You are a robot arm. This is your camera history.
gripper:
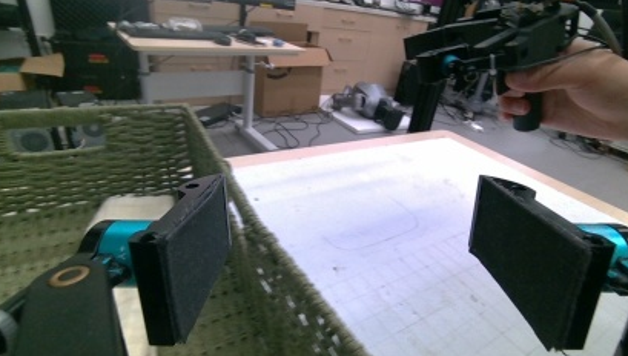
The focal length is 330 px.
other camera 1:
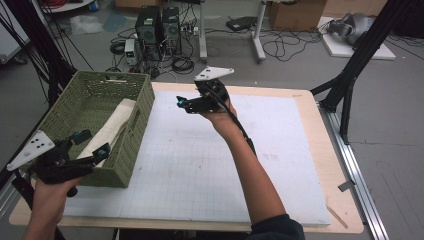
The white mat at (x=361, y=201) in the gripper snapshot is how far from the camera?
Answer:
approx. 481 mm
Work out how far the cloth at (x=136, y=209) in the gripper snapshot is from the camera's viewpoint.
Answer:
approx. 352 mm
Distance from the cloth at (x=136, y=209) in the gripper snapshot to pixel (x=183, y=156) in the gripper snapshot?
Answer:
approx. 91 mm
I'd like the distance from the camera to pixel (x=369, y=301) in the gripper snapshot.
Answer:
approx. 324 mm
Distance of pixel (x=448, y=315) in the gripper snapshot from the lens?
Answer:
approx. 319 mm
